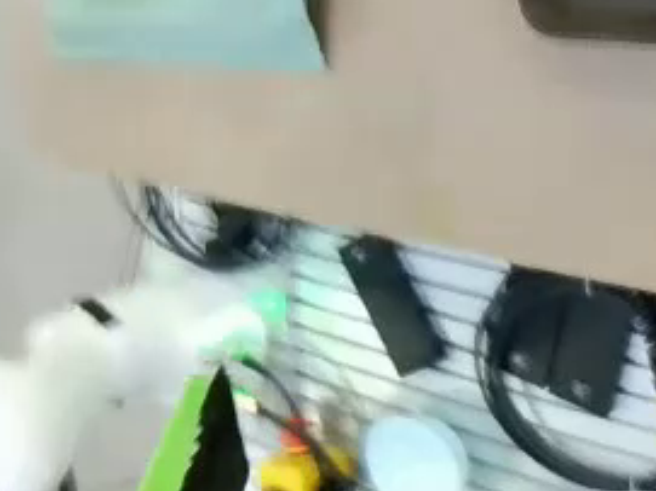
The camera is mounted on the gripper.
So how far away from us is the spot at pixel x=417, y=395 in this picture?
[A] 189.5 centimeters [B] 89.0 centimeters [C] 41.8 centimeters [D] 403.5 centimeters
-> [B]
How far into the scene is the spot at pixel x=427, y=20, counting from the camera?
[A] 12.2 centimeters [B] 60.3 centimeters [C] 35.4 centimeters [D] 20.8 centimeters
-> [B]
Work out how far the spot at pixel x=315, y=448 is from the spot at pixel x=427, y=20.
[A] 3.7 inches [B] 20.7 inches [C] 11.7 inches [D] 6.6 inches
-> [B]
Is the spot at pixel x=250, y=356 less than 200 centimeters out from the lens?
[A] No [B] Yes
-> [B]
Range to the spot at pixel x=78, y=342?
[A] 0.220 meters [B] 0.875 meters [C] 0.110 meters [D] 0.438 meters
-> [B]
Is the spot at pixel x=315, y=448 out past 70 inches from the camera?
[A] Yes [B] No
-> [B]
